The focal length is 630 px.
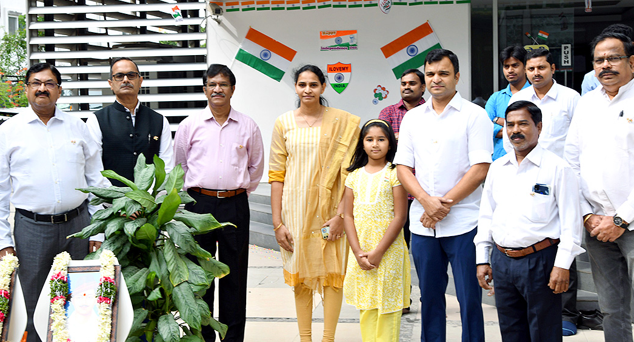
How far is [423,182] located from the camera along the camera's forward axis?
11.7 ft

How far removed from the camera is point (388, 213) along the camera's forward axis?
3691 mm

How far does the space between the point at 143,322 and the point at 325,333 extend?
4.23ft

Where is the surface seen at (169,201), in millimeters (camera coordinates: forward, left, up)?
(3106, 734, -154)

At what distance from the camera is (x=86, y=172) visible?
12.5 ft

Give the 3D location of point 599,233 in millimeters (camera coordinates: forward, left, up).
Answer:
(3148, -1412, -315)

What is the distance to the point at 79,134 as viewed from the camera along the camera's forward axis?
3.75 meters

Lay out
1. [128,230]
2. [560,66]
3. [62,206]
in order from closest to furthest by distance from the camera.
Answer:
[128,230] → [62,206] → [560,66]

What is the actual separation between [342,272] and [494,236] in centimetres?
117

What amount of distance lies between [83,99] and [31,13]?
62.1 inches

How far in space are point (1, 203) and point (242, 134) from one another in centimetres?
152

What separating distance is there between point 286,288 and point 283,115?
92.7 inches

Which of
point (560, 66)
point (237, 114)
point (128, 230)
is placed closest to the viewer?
point (128, 230)

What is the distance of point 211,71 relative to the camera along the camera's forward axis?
4088 mm

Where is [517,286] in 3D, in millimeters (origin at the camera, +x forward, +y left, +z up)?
(3140, -1003, -575)

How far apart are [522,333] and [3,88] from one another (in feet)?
78.6

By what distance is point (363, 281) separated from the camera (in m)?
3.71

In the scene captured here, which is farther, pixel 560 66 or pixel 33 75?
pixel 560 66

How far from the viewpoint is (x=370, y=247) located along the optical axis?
3.70 m

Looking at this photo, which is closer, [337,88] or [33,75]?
[33,75]

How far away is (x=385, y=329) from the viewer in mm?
3659

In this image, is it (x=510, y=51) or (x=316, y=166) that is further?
(x=510, y=51)

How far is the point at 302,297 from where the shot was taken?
415 centimetres
